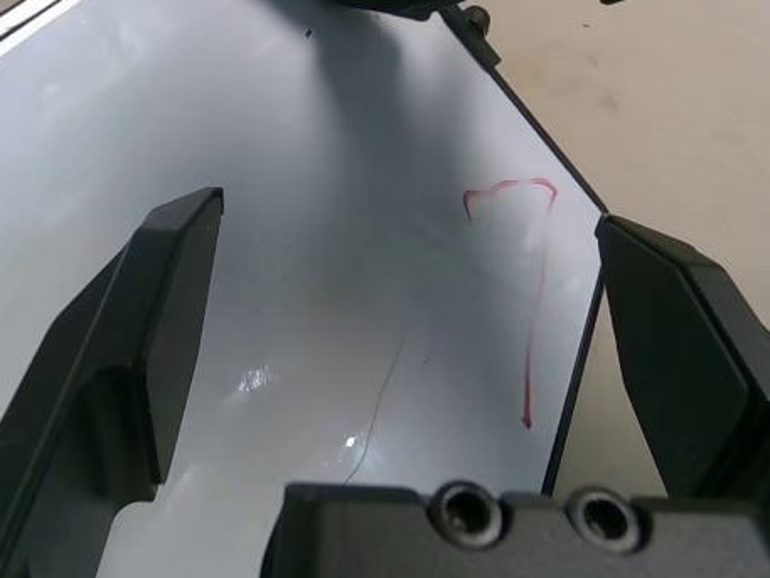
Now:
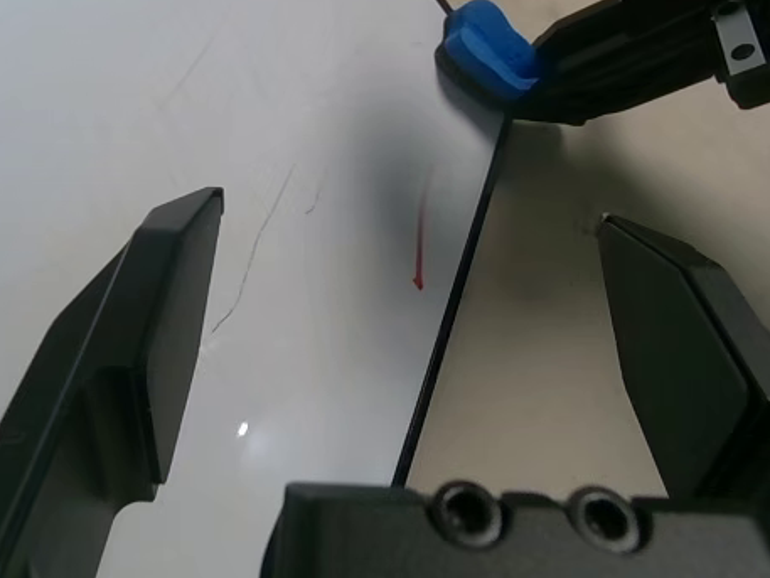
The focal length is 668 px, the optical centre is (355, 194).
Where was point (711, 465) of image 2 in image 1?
on the gripper
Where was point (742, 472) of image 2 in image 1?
on the gripper
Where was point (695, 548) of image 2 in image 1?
on the gripper
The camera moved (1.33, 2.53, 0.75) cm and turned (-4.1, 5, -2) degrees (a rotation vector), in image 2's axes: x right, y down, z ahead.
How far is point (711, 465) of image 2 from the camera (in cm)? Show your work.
In image 1: it moves with the camera, so can't triangulate
Depth by eye ≈ 8.5 cm
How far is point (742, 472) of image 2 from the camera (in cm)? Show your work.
In image 1: it moves with the camera, so can't triangulate
Depth by eye ≈ 8.3 cm
